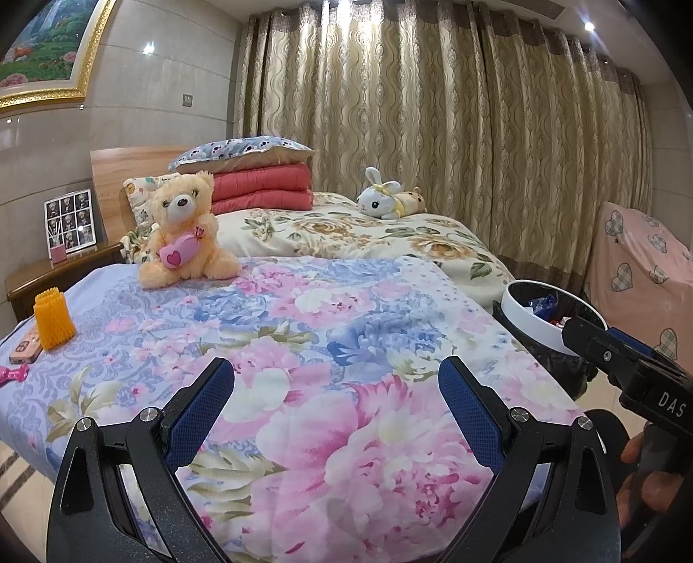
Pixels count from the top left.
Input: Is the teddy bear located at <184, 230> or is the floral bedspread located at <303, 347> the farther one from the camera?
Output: The teddy bear
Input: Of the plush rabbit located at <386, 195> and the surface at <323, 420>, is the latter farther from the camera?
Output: No
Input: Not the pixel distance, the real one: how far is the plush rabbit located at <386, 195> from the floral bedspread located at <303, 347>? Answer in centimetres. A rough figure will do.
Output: Approx. 80 cm
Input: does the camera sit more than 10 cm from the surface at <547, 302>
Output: Yes
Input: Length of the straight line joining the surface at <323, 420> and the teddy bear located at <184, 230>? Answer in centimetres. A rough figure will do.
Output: Approx. 39 cm
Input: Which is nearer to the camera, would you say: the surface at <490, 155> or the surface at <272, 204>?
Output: The surface at <272, 204>
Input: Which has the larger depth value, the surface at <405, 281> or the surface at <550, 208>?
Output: The surface at <550, 208>
